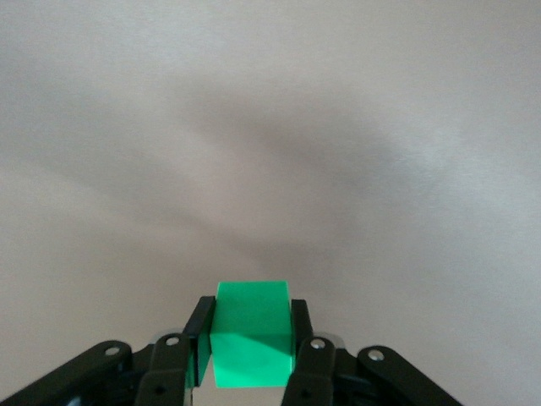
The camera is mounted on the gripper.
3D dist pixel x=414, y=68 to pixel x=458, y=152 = 71 millimeters
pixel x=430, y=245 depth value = 268 millimeters
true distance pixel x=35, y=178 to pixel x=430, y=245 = 306 millimeters
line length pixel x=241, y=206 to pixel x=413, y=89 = 146 millimeters
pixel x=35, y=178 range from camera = 233 millimeters
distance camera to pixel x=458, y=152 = 239 millimeters
